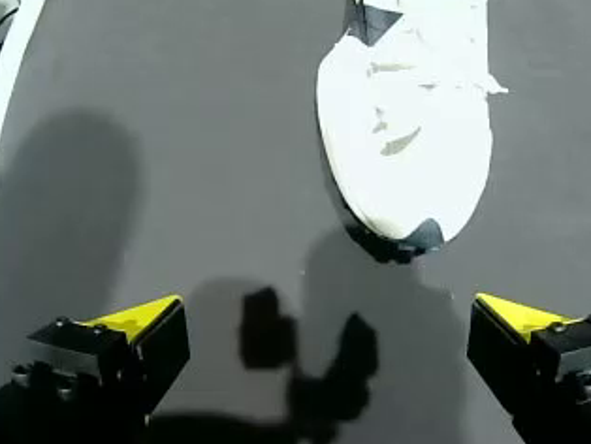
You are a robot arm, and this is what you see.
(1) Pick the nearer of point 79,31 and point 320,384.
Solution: point 320,384
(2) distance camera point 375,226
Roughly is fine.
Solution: 0.22 metres
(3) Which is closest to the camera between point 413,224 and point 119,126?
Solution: point 413,224
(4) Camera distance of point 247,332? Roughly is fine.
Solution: 0.24 metres
